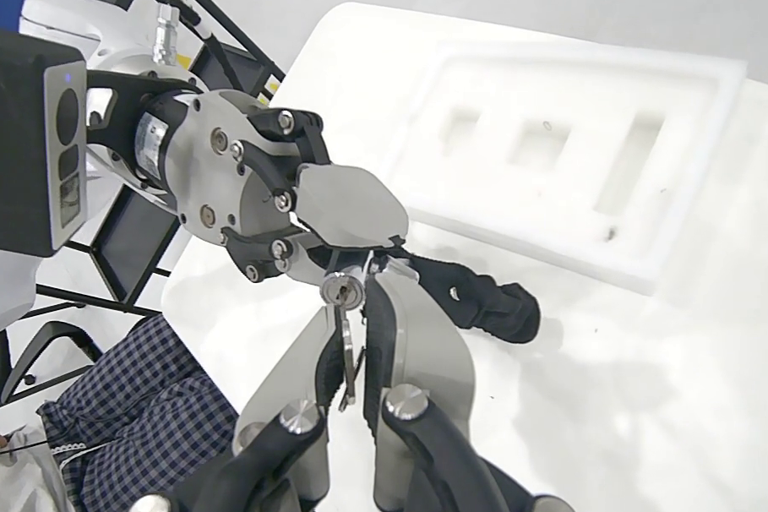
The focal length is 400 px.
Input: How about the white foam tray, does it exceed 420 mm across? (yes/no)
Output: no
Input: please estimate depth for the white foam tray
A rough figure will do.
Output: 372 mm
